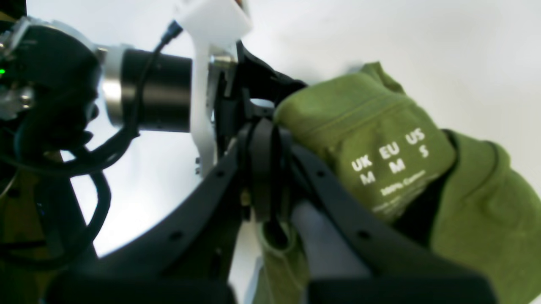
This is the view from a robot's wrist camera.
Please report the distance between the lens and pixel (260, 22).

About 27.2 cm

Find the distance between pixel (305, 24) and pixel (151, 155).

About 23.3 cm

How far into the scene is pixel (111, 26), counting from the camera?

About 34.1 cm

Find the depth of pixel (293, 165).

About 9.2 cm

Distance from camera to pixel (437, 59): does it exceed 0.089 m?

Yep

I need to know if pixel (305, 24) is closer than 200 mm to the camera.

Nope

